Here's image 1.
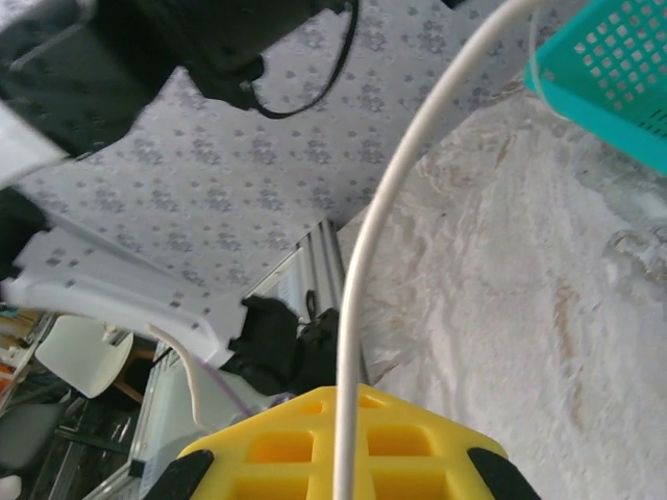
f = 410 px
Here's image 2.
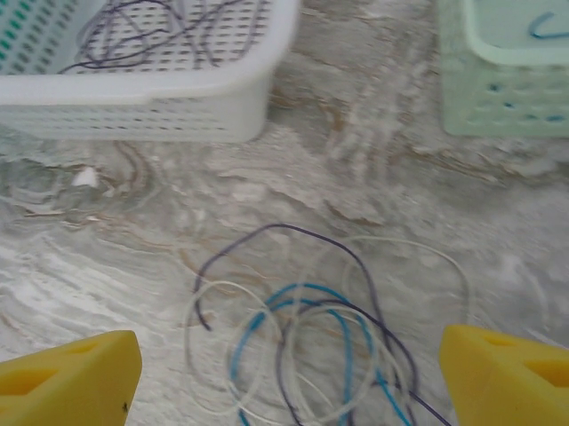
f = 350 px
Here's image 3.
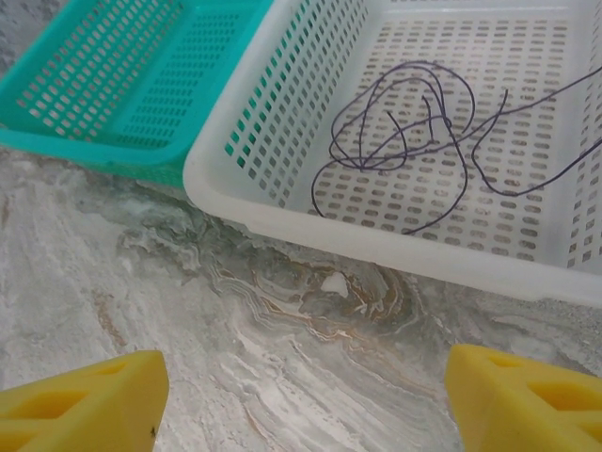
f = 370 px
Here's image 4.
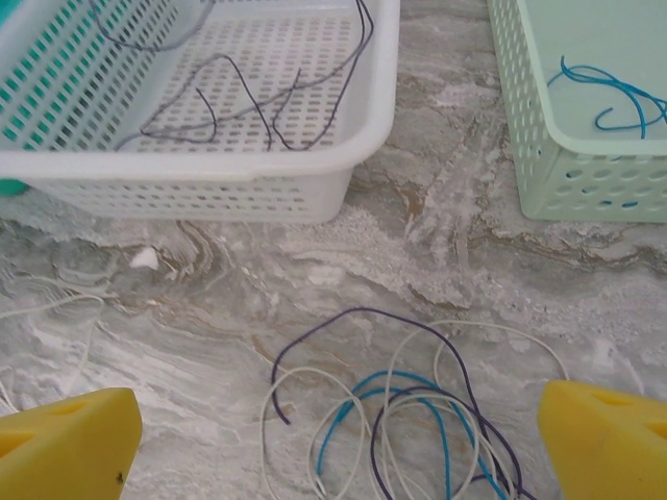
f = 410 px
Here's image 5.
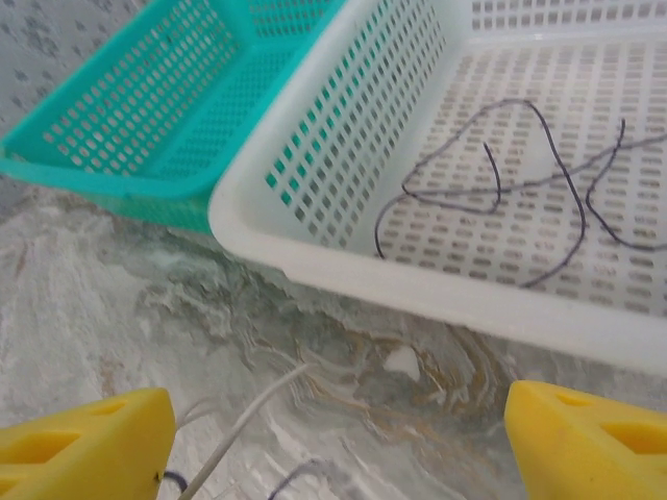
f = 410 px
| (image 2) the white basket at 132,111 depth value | 0.205 m |
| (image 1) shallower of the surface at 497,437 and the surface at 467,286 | the surface at 497,437 |
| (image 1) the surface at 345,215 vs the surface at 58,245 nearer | the surface at 58,245 |
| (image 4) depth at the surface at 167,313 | 0.270 m |
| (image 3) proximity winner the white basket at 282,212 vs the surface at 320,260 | the white basket at 282,212 |
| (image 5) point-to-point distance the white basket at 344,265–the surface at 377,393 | 0.107 m |
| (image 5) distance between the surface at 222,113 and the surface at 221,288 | 0.235 m |
